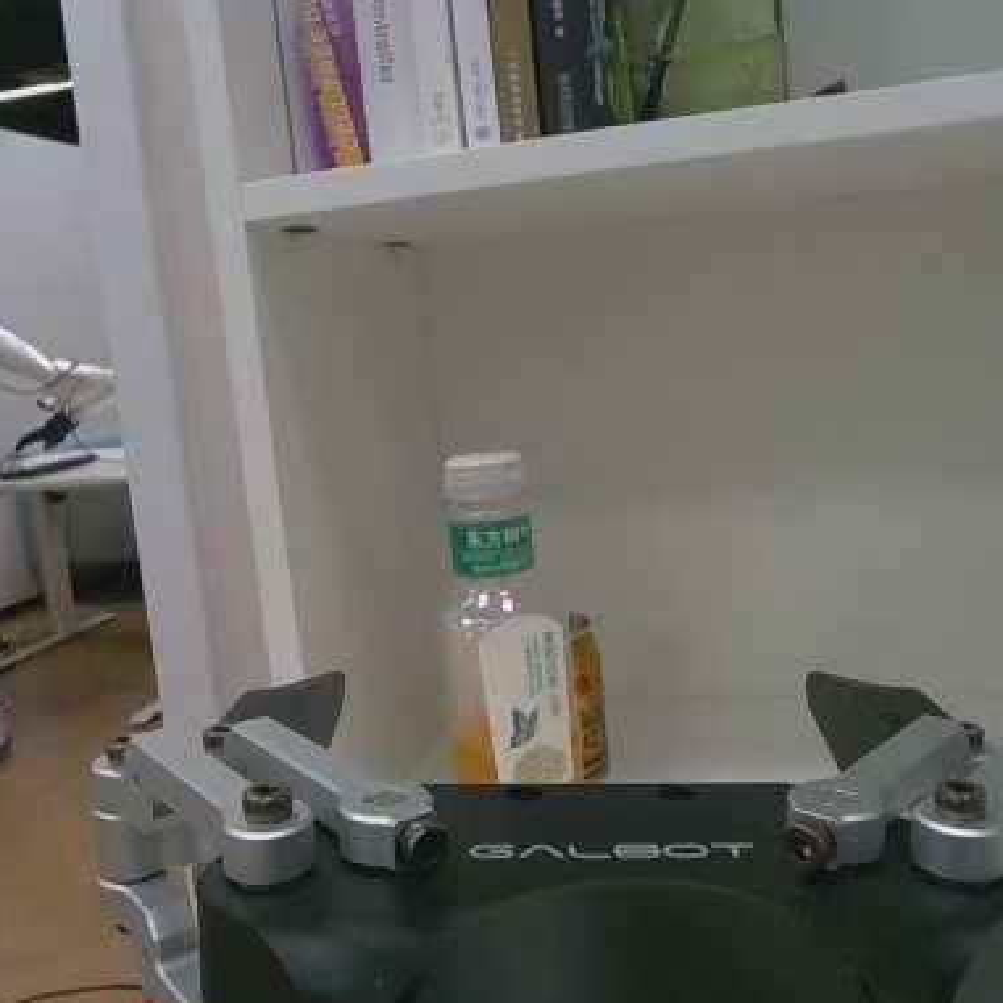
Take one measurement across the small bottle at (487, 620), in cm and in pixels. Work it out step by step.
True span ≈ 5.9 cm
Edge pixels: (439, 625), (557, 614)
Span in the image = sqrt((557 - 439)^2 + (625 - 614)^2) = 119 px
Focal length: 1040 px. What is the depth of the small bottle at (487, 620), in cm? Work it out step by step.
Distance = focal length * true span / span in the image = 1040 * 5.9 / 119 = 51.6 cm
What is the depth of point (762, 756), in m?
0.613
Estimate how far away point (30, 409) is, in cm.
430.7
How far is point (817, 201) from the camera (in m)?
0.650
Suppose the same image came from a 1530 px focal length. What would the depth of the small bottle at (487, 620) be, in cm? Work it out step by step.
Distance = focal length * true span / span in the image = 1530 * 5.9 / 119 = 75.9 cm
